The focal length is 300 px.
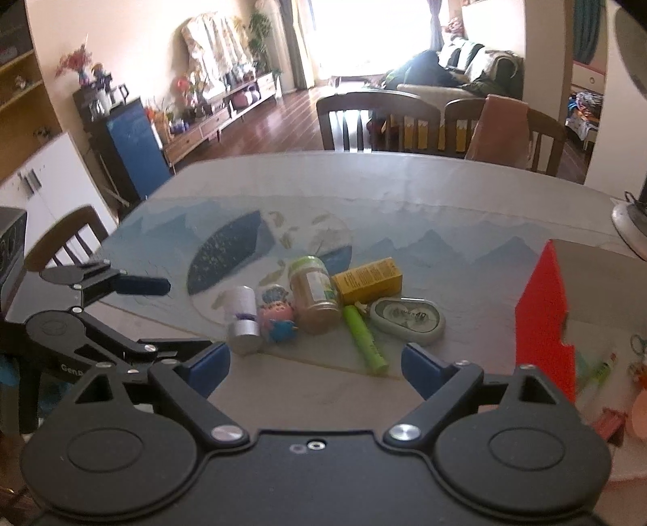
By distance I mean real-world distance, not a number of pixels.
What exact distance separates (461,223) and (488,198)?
96mm

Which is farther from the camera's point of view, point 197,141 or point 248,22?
point 248,22

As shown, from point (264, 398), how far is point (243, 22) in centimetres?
461.3

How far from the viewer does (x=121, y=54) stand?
5.625ft

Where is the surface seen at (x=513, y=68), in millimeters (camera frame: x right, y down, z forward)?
(1202, -1274, 1221)

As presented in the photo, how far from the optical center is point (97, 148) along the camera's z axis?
1.77 metres

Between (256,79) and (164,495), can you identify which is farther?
(256,79)

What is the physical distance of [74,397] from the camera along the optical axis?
0.06 meters

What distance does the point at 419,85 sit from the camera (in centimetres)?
164.1

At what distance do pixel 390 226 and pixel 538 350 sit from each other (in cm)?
26.7

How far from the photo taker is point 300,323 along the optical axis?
0.30 meters

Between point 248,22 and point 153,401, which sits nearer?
point 153,401

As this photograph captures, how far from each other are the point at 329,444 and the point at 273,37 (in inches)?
189.92

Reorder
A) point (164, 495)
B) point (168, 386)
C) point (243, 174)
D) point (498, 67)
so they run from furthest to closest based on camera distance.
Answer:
point (498, 67) → point (243, 174) → point (168, 386) → point (164, 495)

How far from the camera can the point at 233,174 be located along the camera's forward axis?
61.8 cm

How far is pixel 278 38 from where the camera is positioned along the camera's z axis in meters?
3.36

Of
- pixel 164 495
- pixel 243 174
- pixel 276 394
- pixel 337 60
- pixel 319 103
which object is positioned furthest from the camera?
pixel 337 60

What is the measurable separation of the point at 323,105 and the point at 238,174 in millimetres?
534

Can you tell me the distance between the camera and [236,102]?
124.55 inches

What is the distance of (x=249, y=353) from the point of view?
30.7 cm

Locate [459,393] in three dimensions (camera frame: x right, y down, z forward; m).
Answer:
(0.037, 0.031, 0.069)

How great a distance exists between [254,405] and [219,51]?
154.65 inches

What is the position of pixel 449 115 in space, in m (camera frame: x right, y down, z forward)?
(0.416, -0.509, 0.791)
